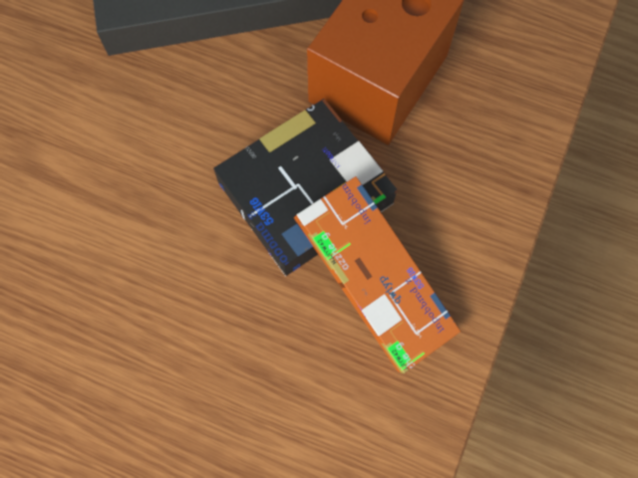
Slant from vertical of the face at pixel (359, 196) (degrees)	75 deg
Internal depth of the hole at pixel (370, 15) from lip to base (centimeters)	0.4 cm
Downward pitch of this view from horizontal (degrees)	71 deg
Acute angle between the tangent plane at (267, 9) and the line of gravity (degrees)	0 deg
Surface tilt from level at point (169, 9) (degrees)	0 deg
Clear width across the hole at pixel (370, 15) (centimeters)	1.2 cm
